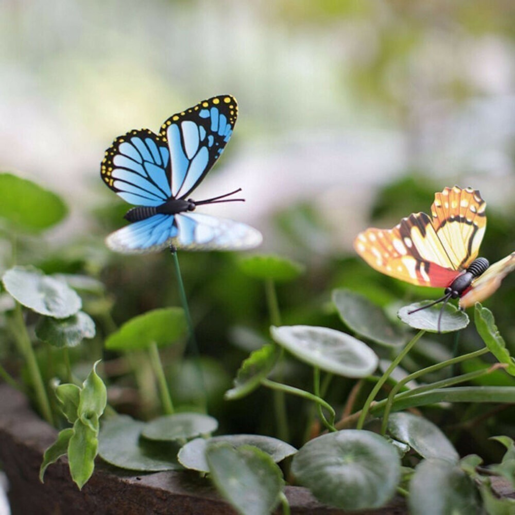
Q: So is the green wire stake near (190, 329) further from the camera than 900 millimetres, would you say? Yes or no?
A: no
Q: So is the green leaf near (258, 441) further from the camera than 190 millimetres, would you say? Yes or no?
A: yes
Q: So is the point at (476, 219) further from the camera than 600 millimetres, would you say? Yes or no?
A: no
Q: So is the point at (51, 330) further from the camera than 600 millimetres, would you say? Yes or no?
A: no
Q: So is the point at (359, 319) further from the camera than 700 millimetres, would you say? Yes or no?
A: no
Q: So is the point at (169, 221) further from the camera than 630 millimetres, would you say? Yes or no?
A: no
